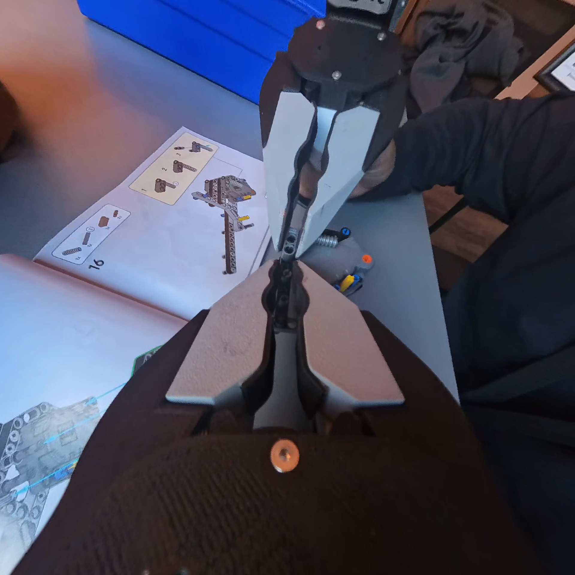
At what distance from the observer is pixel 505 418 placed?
19.2cm

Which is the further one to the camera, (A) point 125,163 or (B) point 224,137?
(B) point 224,137

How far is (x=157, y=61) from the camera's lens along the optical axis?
0.300 meters

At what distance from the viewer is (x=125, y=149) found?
0.702 ft

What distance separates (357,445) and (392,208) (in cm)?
31.4

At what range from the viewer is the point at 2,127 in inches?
6.92

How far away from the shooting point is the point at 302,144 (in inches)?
5.80

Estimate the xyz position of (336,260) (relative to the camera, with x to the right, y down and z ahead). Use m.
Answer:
(0.031, -0.017, 0.151)

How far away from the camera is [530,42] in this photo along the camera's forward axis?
29.99 inches

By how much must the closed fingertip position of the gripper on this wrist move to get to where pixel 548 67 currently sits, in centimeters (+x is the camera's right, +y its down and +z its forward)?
(66.5, -54.4, 46.2)

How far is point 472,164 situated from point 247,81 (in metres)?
0.299

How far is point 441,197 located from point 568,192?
1973mm

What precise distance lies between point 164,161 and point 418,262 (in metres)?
0.279

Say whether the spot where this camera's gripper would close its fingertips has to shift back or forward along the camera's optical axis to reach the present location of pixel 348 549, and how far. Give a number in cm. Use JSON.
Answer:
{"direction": "back", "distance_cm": 11.3}

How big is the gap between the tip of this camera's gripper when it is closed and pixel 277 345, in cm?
6.0

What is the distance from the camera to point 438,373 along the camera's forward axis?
205 millimetres

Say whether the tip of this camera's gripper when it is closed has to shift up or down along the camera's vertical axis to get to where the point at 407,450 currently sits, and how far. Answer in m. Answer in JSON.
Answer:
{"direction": "down", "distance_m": 0.051}

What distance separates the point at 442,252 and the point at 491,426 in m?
0.316

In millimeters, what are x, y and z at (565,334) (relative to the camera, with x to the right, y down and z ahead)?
(209, 36, 182)

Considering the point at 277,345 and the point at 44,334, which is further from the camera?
the point at 277,345

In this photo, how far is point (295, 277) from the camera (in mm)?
124

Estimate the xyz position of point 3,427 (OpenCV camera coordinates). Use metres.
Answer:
(-0.122, 0.060, 0.104)

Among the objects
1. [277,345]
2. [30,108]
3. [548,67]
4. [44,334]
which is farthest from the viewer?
[548,67]

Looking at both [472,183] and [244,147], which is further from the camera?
[472,183]

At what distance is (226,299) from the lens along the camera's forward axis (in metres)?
0.101

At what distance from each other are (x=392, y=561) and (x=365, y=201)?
12.16 inches

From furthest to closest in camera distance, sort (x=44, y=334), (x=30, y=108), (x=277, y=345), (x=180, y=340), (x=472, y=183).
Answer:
(x=472, y=183) > (x=30, y=108) > (x=277, y=345) > (x=44, y=334) > (x=180, y=340)
